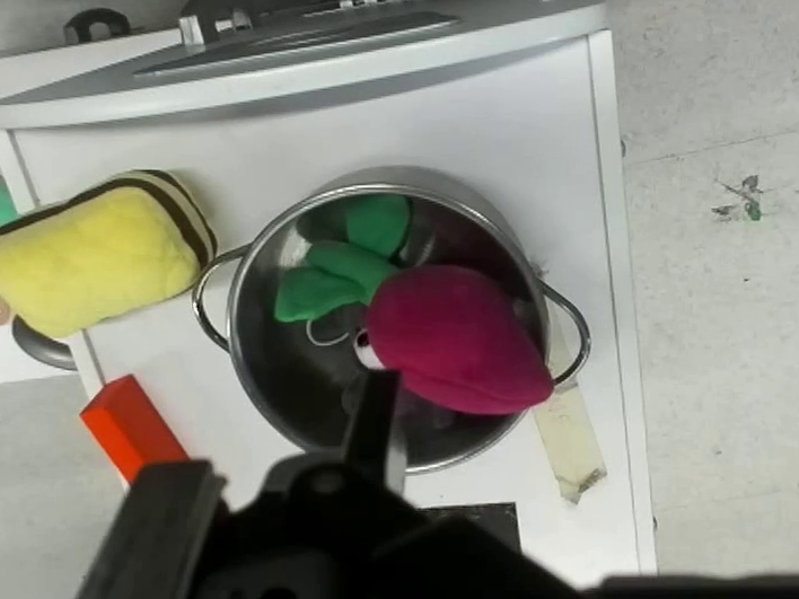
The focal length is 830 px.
Rotate the picture 90 degrees clockwise. Does the purple plushy end up above or below the yellow striped sponge? below
When passing the red-orange block at x=134, y=428 over to the purple plushy, does the object travel rightward in the photo? yes
Would pulling the yellow striped sponge to the left bring it closer to the centre of the photo? no
If the photo were rotated 90 degrees clockwise, which would be further right: the yellow striped sponge or the red-orange block at x=134, y=428? the yellow striped sponge
